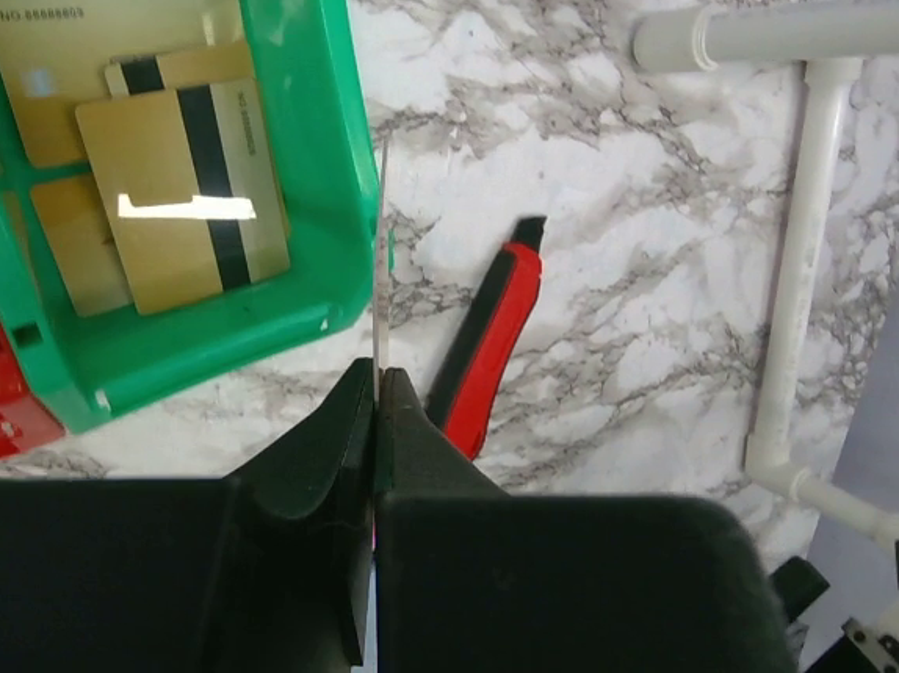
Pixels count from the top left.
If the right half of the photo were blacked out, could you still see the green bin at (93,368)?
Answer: Yes.
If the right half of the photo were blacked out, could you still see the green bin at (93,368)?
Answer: Yes.
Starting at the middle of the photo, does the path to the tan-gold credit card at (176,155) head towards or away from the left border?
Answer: Towards.
